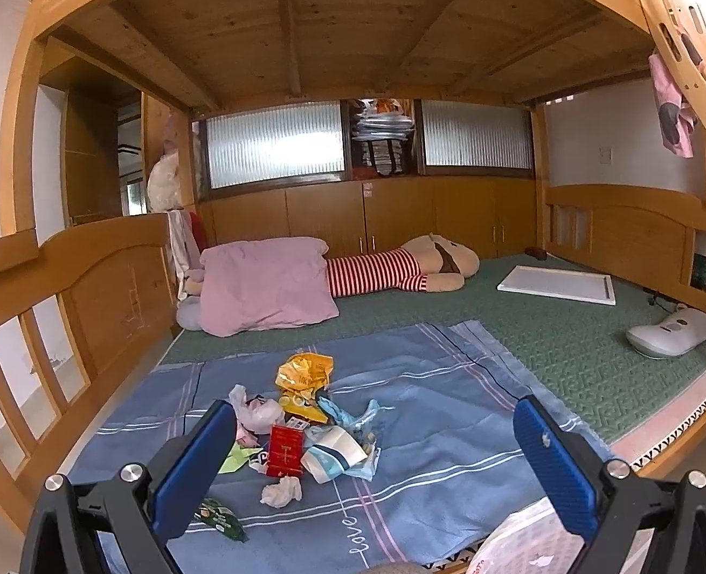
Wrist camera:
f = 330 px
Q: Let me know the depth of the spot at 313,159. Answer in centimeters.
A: Around 162.4 cm.
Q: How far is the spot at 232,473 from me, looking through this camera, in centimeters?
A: Around 47.4 cm.
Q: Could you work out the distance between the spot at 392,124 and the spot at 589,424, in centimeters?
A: Around 179.0 cm.
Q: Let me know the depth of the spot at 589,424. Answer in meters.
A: Around 0.458 m.
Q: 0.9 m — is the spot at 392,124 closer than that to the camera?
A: No.
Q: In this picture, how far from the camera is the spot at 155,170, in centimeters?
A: Around 141.7 cm.
